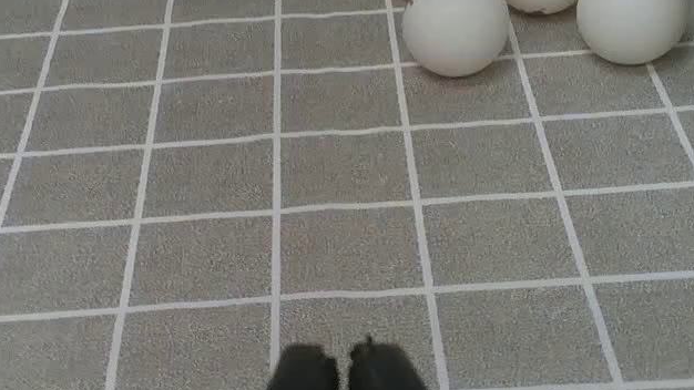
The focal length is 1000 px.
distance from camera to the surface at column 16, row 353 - 295 mm
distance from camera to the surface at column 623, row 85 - 377 mm
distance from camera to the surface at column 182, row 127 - 370 mm
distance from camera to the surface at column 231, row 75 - 392 mm
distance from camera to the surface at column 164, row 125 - 371 mm
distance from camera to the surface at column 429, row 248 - 320 mm
